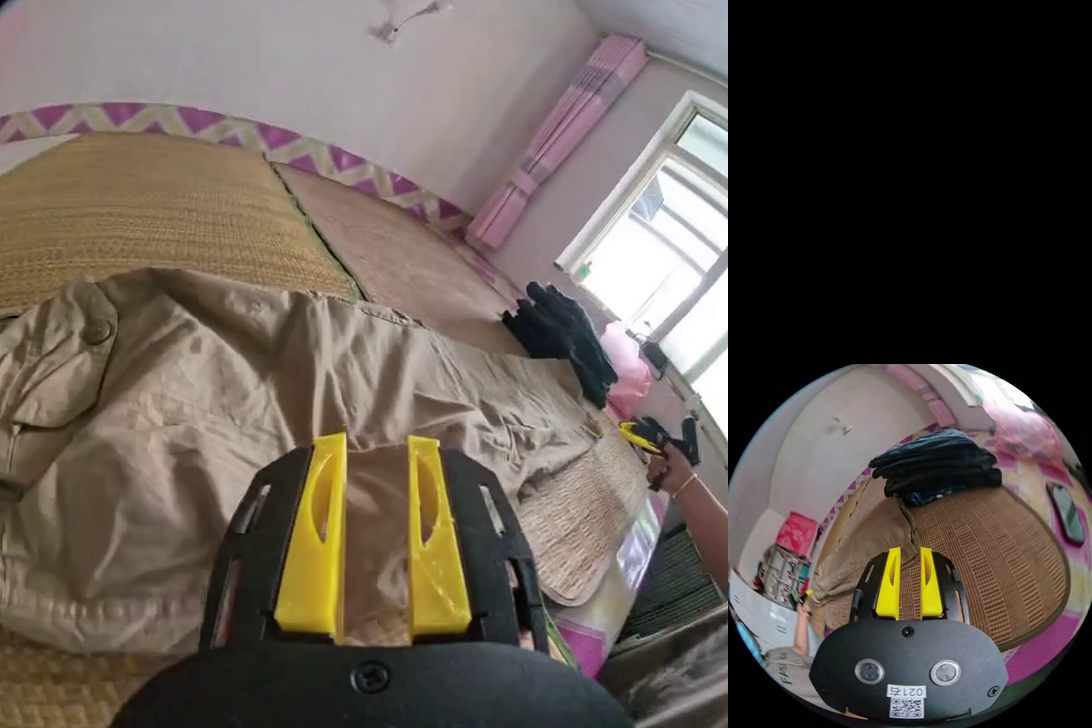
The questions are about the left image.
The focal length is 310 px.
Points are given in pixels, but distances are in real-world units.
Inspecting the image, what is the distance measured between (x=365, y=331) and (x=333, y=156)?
2.478m

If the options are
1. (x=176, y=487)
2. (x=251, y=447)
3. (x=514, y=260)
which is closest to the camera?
(x=176, y=487)

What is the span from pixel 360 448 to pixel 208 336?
0.237 meters

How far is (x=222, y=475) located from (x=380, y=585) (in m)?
0.176

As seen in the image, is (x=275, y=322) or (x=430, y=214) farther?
(x=430, y=214)

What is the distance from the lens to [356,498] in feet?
1.029

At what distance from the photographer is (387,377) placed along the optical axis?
52.9cm

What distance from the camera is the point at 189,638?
0.161m

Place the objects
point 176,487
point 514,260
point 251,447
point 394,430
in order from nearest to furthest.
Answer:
point 176,487 → point 251,447 → point 394,430 → point 514,260

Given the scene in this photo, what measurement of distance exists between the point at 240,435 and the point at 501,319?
1399mm

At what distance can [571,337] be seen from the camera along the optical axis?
1141 mm

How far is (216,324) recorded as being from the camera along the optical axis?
1.316ft

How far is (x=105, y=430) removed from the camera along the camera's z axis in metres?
0.203

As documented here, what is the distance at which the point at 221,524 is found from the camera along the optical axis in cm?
21.7

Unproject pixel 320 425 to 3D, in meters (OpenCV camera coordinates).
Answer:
(-0.056, 0.077, 0.396)

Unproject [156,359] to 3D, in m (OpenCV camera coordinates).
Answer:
(-0.214, -0.015, 0.294)

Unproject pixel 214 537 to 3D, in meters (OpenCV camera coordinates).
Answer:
(-0.123, 0.131, 0.209)

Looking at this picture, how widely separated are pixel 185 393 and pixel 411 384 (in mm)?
368

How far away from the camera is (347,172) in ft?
8.239

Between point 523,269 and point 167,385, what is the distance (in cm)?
313.2

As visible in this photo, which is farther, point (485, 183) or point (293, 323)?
point (485, 183)

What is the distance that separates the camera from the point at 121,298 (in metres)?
0.342
